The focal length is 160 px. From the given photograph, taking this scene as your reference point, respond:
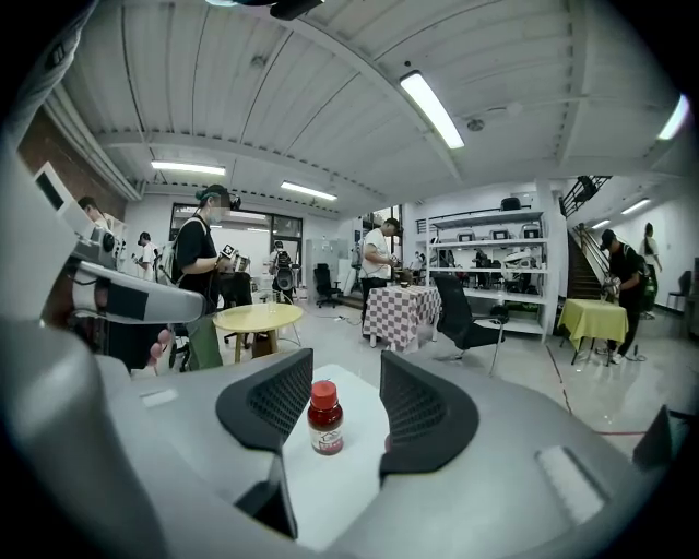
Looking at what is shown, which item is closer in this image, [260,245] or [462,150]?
[462,150]

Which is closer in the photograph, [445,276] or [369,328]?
[445,276]

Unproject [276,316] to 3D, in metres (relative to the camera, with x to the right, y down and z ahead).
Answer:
(-0.463, 0.269, 1.021)

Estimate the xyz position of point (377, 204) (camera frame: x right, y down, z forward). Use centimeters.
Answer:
(82.7, -194.7, 431.5)

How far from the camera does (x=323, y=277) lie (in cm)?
440.0

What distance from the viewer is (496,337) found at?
107.6 cm

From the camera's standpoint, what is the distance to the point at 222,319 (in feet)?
2.865

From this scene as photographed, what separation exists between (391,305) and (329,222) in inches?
170.32

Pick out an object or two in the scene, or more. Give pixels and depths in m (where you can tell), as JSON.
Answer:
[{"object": "bottle", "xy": [326, 420]}, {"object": "checkered table", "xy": [406, 307], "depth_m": 1.632}, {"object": "round table", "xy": [259, 318], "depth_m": 0.943}]

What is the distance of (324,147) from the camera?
7.304 ft

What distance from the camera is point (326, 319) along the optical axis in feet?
10.567

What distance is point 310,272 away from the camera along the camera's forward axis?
454.4 centimetres

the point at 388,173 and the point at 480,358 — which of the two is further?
the point at 388,173

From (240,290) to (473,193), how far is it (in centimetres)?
845.3

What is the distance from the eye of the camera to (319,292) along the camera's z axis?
4323 millimetres

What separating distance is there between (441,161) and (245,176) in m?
3.825

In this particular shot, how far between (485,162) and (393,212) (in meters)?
4.877

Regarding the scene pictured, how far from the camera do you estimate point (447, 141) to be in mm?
1467
